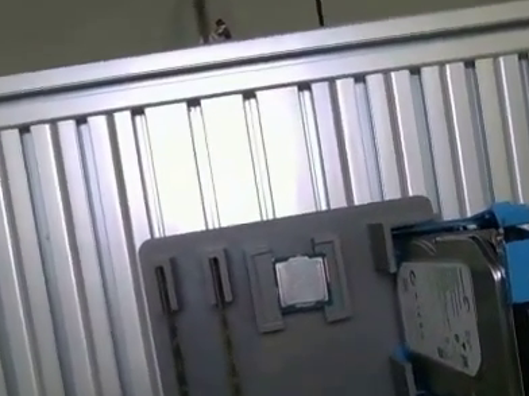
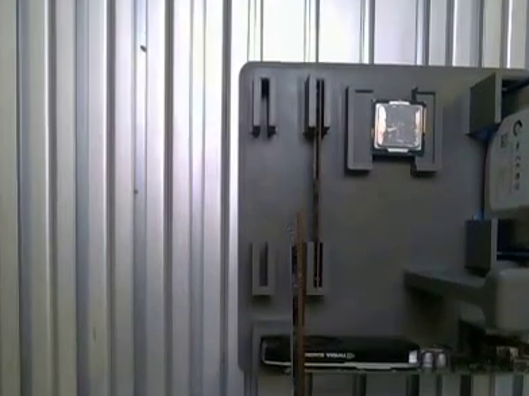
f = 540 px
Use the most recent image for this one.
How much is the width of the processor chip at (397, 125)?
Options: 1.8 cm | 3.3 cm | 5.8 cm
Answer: 3.3 cm
